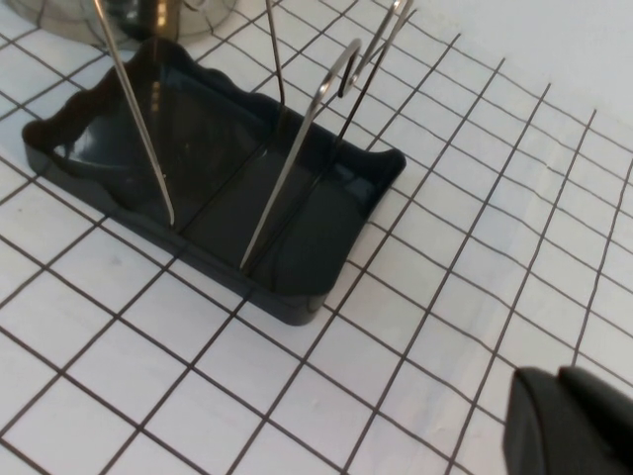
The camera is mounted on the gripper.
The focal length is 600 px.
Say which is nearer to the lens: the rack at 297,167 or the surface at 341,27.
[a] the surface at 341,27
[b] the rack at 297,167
b
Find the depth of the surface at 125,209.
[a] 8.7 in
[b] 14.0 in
b
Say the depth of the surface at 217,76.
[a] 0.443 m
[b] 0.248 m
a
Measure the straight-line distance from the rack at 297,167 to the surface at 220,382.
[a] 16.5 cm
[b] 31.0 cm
a
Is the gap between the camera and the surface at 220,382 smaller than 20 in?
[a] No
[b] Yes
b
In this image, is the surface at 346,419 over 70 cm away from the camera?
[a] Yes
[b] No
b
